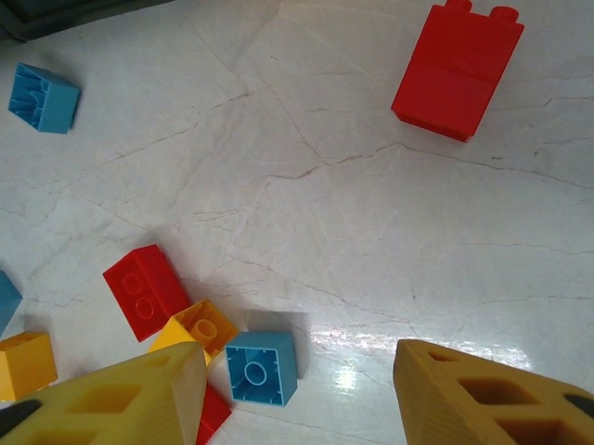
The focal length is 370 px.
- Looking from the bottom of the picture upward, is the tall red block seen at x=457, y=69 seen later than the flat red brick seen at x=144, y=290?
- Yes.
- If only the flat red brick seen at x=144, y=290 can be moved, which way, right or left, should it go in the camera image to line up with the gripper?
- Right.
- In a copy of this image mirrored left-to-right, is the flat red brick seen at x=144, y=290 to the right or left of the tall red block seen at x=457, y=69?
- Right.
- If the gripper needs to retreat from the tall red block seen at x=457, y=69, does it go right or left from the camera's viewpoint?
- Left.
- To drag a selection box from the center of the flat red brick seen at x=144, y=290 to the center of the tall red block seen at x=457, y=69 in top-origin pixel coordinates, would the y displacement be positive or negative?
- Negative.
